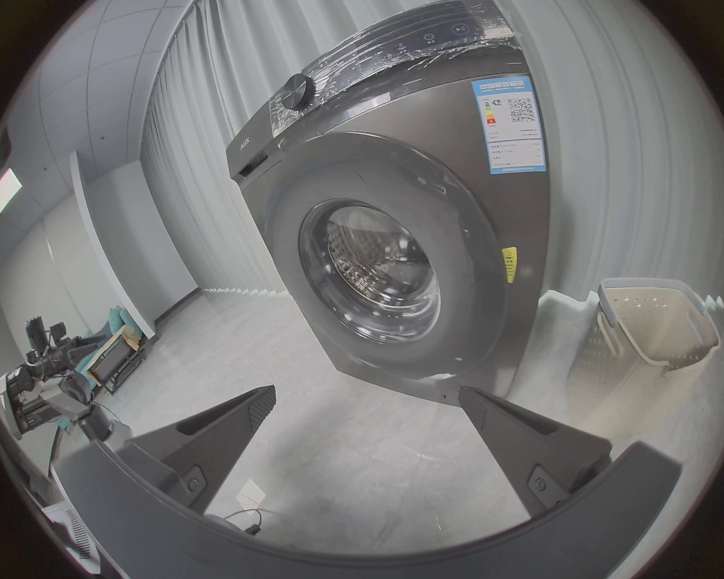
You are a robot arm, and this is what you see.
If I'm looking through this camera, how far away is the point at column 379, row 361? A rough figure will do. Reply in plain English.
511 mm from the camera.
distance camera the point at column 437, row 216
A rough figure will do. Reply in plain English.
It's roughly 256 mm from the lens.
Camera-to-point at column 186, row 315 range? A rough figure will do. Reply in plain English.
2262 mm.
